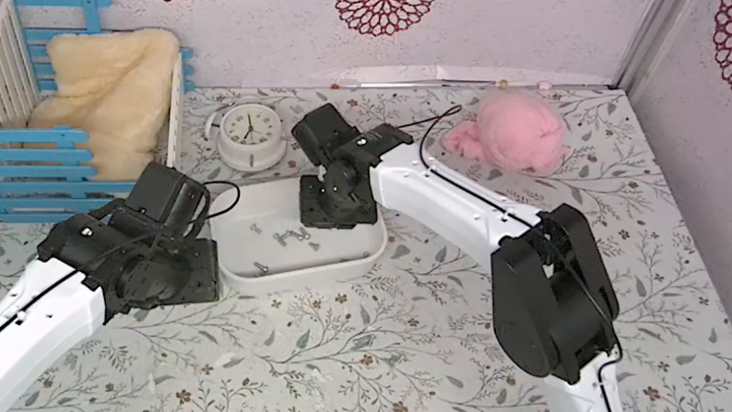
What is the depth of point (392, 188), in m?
0.703
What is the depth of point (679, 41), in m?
1.135
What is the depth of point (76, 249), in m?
0.552
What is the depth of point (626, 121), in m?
1.200
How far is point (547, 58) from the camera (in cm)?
125.4
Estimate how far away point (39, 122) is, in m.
1.149
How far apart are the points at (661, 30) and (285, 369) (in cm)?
83.5
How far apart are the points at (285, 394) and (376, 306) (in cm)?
18.1
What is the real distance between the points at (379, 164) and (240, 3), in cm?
54.5
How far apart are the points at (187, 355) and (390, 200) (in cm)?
38.5
